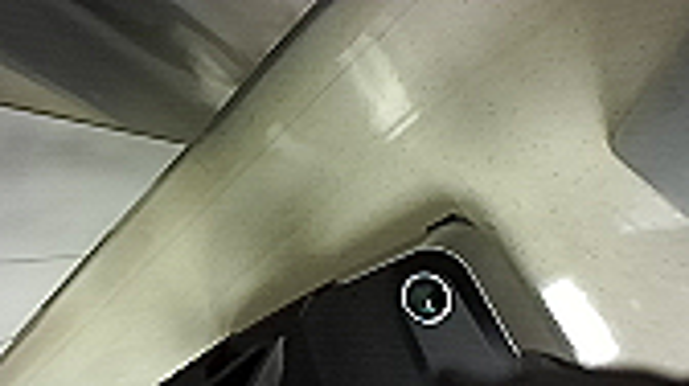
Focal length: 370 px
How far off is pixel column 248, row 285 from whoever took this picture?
Roughly 0.875 m
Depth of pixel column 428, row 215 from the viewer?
Roughly 0.702 m
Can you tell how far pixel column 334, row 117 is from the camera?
Roughly 0.798 m
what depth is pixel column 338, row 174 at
Roughly 0.789 m
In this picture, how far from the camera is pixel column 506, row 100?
Roughly 0.659 m
